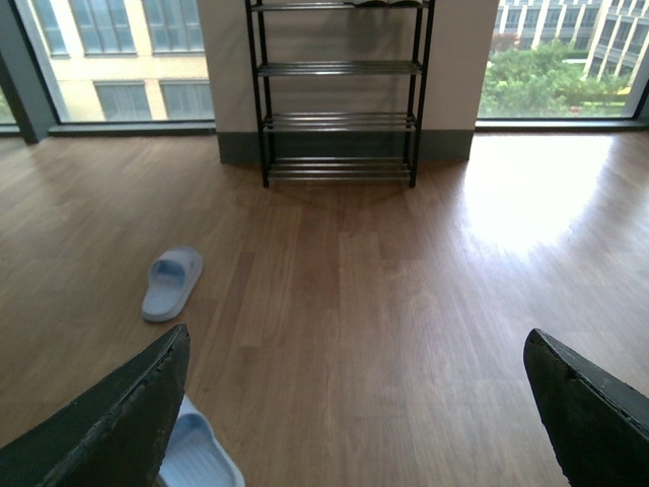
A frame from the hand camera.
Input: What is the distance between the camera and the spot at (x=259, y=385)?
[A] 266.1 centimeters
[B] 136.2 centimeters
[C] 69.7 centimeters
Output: [C]
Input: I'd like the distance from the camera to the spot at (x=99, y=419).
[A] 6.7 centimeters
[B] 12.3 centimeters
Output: [A]
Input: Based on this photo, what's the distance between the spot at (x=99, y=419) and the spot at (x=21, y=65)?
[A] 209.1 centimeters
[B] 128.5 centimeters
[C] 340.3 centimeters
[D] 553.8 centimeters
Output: [A]
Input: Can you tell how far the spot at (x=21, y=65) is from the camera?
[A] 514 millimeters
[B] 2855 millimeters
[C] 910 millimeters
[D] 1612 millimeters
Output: [D]
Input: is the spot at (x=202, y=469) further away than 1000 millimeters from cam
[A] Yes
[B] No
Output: [B]
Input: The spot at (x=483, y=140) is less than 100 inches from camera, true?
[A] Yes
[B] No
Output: [A]
